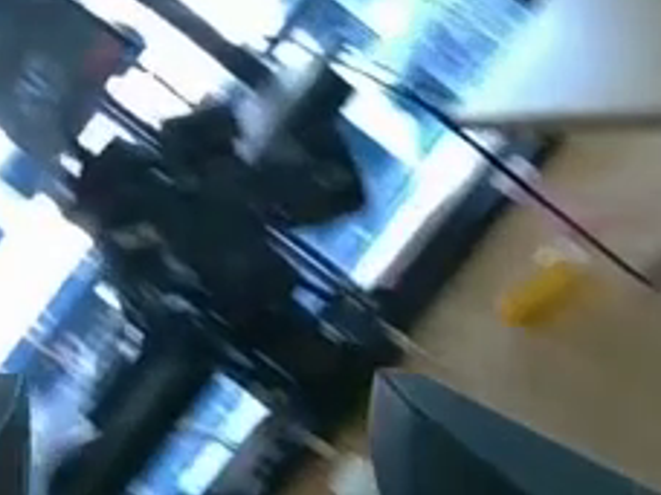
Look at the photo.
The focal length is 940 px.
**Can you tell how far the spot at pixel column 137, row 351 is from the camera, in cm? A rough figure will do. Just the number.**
102

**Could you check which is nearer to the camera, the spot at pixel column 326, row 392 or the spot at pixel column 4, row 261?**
spot at pixel column 326, row 392

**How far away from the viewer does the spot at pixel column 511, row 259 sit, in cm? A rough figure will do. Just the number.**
72

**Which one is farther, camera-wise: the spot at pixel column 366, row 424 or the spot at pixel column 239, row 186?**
spot at pixel column 366, row 424

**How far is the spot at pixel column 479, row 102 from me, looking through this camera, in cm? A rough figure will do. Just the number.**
49

